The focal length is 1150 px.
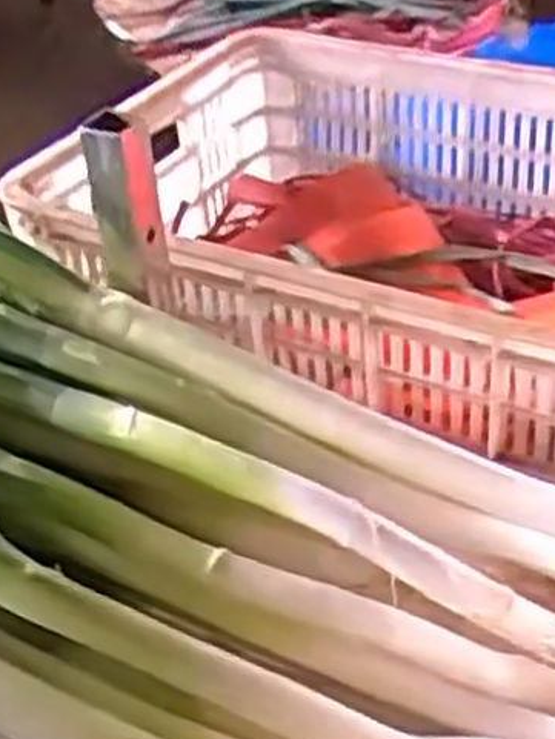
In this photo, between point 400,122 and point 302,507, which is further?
point 400,122

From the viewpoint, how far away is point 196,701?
0.481 metres

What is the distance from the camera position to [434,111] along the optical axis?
0.946m

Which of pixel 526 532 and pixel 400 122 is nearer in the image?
pixel 526 532

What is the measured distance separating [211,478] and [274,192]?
1.659 ft

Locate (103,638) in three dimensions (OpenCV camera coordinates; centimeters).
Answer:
(-7.3, 11.3, 48.0)

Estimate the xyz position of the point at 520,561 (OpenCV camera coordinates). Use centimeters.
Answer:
(11.7, 9.3, 54.8)

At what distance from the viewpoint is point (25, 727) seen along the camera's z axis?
46.0 cm

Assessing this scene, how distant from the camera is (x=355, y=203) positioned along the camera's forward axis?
96.7 cm

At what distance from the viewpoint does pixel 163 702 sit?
0.485 meters

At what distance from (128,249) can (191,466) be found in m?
0.140

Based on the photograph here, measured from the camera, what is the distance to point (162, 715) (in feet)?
1.597

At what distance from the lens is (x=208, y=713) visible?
18.94 inches

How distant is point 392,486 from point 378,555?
6.0 centimetres

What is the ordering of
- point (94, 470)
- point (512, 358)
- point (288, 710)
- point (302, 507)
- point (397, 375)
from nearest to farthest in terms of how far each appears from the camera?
point (288, 710) < point (302, 507) < point (94, 470) < point (512, 358) < point (397, 375)

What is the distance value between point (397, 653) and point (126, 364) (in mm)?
196

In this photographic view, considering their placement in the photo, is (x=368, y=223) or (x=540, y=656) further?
(x=368, y=223)

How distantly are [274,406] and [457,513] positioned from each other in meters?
0.106

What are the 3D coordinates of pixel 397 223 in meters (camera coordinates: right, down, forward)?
(0.096, -0.116, 0.926)

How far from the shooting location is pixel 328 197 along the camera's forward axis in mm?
986

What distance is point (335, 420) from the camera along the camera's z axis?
0.573m

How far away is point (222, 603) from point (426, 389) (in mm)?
249

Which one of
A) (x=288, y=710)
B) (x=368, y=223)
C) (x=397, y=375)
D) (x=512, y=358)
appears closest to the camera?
(x=288, y=710)
